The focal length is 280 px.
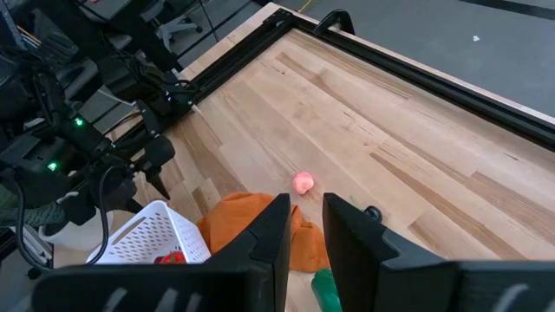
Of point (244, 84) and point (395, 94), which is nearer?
point (395, 94)

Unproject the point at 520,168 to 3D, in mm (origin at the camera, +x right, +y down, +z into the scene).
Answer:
(285, 15, 333)

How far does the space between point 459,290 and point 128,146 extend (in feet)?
2.361

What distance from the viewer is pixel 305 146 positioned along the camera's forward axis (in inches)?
18.86

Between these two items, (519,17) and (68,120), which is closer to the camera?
(68,120)

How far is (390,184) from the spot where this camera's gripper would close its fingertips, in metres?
0.309

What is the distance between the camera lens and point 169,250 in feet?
1.496

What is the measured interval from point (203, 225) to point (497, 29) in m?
1.900

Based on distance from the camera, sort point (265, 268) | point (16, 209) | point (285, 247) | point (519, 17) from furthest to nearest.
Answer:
point (519, 17), point (16, 209), point (285, 247), point (265, 268)

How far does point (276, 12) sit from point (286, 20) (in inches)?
2.28

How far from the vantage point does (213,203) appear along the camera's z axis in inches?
19.22

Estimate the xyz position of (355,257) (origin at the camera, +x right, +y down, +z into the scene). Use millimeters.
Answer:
(18, 26, 70)

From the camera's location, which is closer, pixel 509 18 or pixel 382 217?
pixel 382 217

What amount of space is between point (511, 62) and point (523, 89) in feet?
0.631

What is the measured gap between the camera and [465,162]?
362 mm

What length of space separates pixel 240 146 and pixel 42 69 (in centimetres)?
30.8

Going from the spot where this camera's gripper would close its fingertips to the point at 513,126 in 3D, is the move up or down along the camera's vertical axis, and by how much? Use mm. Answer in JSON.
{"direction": "up", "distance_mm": 57}

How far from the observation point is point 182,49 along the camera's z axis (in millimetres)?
2798

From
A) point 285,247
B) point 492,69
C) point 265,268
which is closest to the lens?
point 265,268

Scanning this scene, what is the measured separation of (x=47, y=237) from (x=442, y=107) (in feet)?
2.289

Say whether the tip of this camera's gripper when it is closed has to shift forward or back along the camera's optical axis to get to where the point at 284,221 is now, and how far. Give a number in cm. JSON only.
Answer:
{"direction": "back", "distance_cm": 2.9}

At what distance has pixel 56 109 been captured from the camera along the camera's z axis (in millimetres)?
352

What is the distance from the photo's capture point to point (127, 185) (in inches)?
15.91

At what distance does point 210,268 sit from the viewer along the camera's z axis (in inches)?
1.37

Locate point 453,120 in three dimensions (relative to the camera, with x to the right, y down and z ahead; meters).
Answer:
(0.245, -0.050, 0.399)

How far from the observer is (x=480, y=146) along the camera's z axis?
36.5 centimetres

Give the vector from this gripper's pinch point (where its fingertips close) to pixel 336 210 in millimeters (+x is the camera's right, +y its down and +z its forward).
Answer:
(6, -2, -22)
